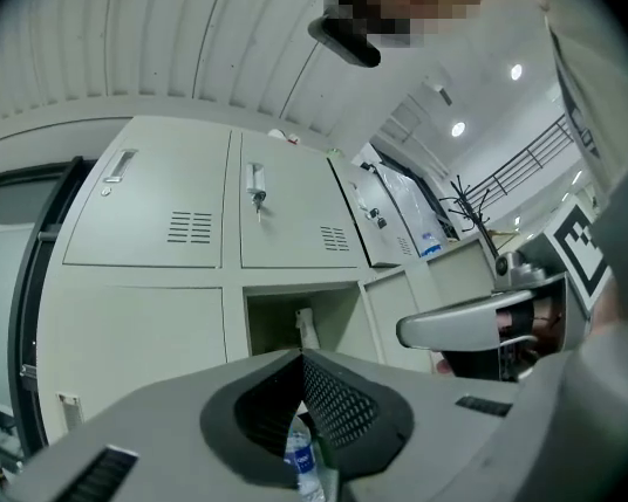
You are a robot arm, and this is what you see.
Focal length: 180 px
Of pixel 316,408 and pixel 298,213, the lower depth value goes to pixel 316,408.
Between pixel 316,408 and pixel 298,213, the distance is 34.6 cm.
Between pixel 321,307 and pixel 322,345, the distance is 12.0 cm.
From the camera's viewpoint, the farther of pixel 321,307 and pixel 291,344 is pixel 291,344.
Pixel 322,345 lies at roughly 49.5 cm from the camera.
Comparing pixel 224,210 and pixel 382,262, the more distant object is pixel 382,262.
